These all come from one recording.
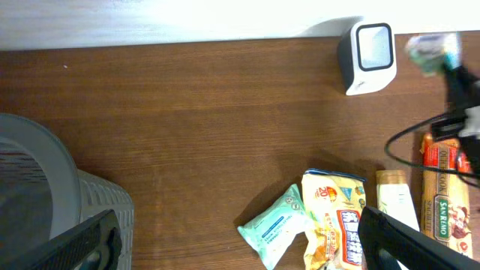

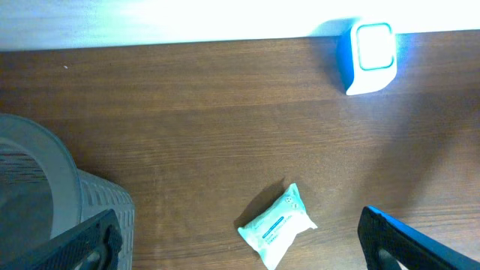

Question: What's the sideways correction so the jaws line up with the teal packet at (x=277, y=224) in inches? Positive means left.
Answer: -2.5

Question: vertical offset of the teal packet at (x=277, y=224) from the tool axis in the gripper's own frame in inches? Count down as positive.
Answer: 9.8

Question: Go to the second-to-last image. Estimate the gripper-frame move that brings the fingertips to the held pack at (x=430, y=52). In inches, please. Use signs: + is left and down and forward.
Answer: (-10.3, -1.2, 11.1)

